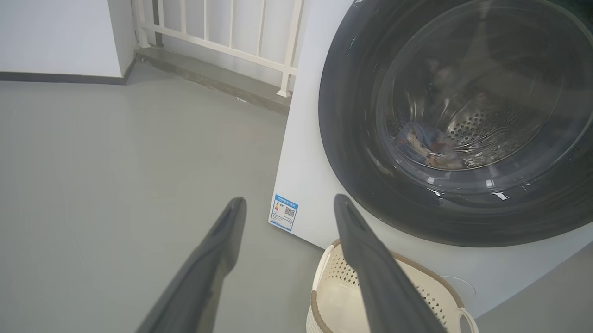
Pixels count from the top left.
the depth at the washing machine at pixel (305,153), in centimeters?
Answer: 47.3
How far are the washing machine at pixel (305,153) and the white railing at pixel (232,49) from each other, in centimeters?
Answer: 94.9
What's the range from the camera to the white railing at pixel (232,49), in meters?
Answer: 1.152
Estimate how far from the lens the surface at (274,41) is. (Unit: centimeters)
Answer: 107.3
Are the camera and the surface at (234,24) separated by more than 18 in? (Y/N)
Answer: Y
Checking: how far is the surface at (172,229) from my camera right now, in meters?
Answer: 0.565
